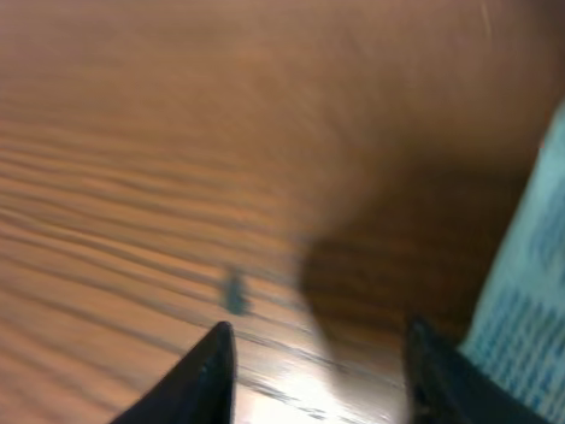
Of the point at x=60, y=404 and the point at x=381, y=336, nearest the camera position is the point at x=381, y=336.
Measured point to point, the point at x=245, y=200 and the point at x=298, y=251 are 0.025 m apart.
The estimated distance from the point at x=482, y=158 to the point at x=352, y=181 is 0.038 m.
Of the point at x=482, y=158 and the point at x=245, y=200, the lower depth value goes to the point at x=482, y=158.
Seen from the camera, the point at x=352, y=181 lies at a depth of 0.121 m.
